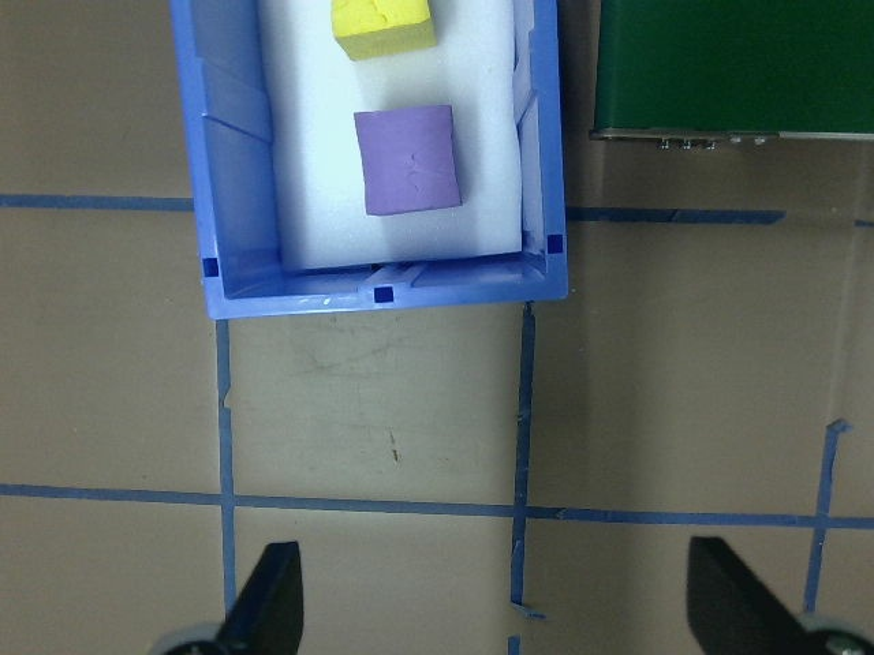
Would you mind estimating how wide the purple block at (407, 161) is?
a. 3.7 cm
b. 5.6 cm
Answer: b. 5.6 cm
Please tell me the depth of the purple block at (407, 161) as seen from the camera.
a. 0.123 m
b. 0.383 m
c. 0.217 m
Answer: b. 0.383 m
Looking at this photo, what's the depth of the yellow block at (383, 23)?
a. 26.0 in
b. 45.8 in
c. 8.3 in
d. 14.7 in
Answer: d. 14.7 in
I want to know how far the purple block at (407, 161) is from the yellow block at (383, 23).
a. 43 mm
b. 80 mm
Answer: b. 80 mm
